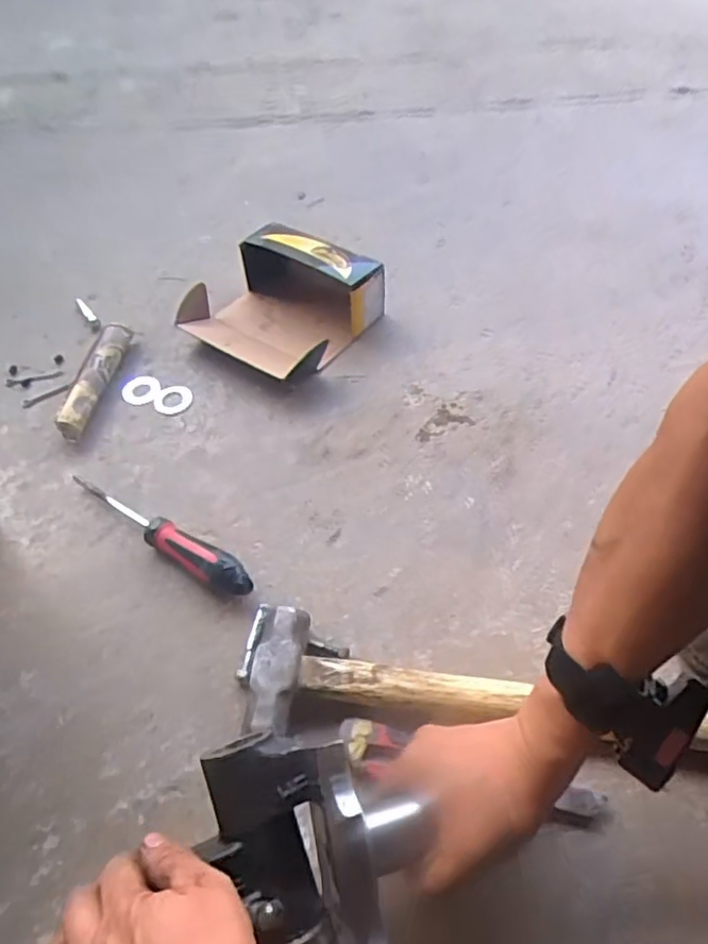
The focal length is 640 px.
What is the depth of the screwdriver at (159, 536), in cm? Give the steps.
Edge pixels: (75, 475), (240, 596)
Actual size across the line of sight ≈ 19.2 cm
Apparent size = √((240 − 75)² + (596 − 475)²) = 205 px
Depth = focal length × actual size ÷ apparent size = 640 × 19.2 ÷ 205 = 59.9 cm
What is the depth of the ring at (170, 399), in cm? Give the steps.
Edge pixels: (153, 400), (193, 400)
Actual size across the line of sight ≈ 4.5 cm
Apparent size = 193 − 153 = 40 px
Depth = focal length × actual size ÷ apparent size = 640 × 4.5 ÷ 40 = 72.0 cm
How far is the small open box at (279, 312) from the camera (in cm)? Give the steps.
Edge pixels: (174, 324), (383, 266)
Actual size across the line of sight ≈ 25.9 cm
Apparent size = √((383 − 174)² + (324 − 266)²) = 217 px
Depth = focal length × actual size ÷ apparent size = 640 × 25.9 ÷ 217 = 76.4 cm
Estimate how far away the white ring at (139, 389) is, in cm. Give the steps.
Edge pixels: (121, 390), (160, 390)
Actual size across the line of sight ≈ 4.4 cm
Apparent size = 160 − 121 = 39 px
Depth = focal length × actual size ÷ apparent size = 640 × 4.4 ÷ 39 = 72.2 cm
